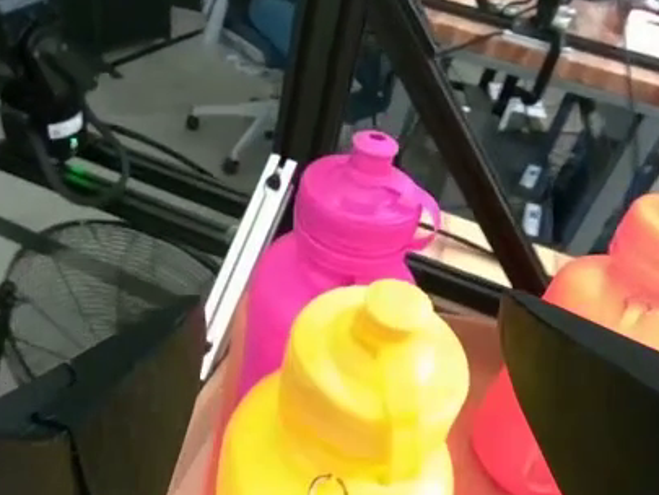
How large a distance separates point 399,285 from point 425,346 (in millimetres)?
16

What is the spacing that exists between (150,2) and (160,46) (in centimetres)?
23.9

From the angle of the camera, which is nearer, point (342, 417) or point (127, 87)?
point (342, 417)

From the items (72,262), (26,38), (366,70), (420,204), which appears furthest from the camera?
(72,262)

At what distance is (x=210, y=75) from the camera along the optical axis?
2.810 meters

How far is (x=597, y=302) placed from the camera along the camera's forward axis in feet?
0.781

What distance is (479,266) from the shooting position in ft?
1.554

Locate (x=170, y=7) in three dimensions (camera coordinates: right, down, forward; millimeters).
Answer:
(-956, -1438, 3091)

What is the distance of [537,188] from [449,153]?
179.1cm

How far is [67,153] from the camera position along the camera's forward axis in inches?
17.65

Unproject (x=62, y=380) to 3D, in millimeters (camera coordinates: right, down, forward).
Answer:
(-35, 18, 69)

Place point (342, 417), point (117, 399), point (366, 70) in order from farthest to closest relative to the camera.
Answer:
point (366, 70) > point (342, 417) > point (117, 399)

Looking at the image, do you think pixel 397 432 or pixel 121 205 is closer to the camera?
pixel 397 432

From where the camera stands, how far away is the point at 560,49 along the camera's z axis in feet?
3.704

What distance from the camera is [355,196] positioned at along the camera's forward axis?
0.189 m

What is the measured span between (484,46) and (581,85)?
23.3 centimetres

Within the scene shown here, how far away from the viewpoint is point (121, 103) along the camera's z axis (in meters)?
2.392

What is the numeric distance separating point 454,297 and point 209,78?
264.9 cm

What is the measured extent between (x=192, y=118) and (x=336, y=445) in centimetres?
242.5

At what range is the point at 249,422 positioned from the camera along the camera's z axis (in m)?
0.160

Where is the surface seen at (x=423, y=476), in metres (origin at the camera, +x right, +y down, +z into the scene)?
(0.026, 0.063, 0.147)

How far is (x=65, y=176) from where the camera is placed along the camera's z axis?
439 mm

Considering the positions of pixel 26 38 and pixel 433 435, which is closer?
pixel 433 435
